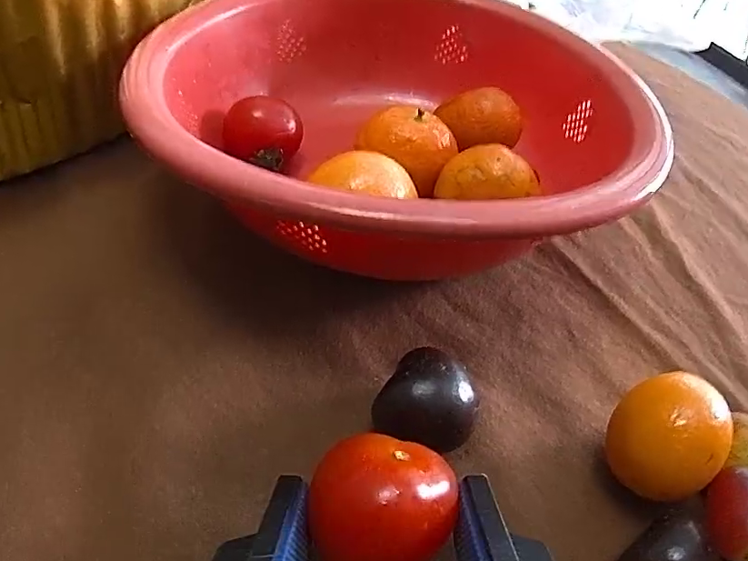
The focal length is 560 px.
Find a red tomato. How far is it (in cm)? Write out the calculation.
Location: (383, 520)
Edge pixels: (308, 494), (452, 532)
Apparent span = sqrt((452 - 308)^2 + (532 - 494)^2) = 149 px
Actual span ≈ 3.0 cm
Depth = focal length * actual span / apparent span = 560 * 3.0 / 149 = 11.3 cm
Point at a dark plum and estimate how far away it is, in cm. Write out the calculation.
Location: (426, 397)
Edge pixels: (385, 383), (478, 414)
Apparent span = sqrt((478 - 385)^2 + (414 - 383)^2) = 98 px
Actual span ≈ 2.6 cm
Depth = focal length * actual span / apparent span = 560 * 2.6 / 98 = 14.9 cm
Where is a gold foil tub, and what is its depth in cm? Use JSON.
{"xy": [17, 70], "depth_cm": 16.3}
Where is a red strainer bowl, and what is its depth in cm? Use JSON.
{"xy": [635, 170], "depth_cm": 14.9}
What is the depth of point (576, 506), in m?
0.15
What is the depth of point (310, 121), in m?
0.24
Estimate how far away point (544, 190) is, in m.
0.22
